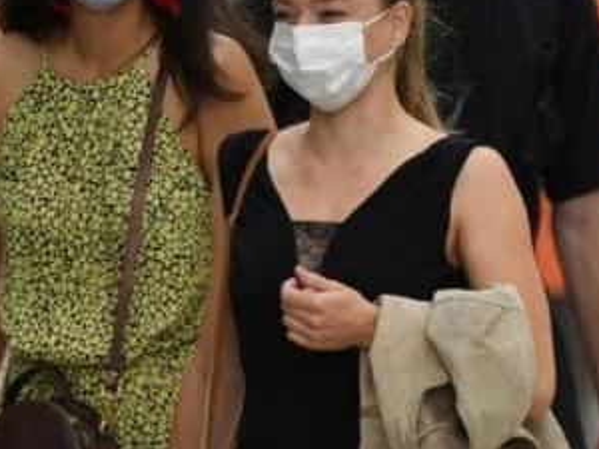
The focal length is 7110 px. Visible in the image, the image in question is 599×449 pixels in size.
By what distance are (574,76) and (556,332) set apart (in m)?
0.51

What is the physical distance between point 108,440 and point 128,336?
0.16 meters

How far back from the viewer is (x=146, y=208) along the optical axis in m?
10.9

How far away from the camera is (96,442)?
10862 mm

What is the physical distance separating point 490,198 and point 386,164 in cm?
20

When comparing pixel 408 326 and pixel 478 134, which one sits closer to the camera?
pixel 408 326

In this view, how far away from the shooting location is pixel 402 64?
34.6 ft

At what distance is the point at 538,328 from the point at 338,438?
33 centimetres

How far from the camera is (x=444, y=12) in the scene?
38.2 ft

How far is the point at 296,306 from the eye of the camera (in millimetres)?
9844

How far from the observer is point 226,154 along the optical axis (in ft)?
34.6

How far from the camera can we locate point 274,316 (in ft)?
33.0

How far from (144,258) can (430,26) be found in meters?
0.88

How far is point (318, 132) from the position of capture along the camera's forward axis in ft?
34.0

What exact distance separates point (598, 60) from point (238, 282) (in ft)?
5.89

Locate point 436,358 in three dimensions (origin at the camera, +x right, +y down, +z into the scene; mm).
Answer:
(189, 185, 9818)

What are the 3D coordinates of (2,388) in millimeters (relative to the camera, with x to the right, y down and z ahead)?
(-470, 259, 11262)

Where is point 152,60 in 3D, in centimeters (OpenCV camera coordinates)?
(-23, -26, 1116)

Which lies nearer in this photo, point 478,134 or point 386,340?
point 386,340

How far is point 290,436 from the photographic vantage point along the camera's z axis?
33.0 ft
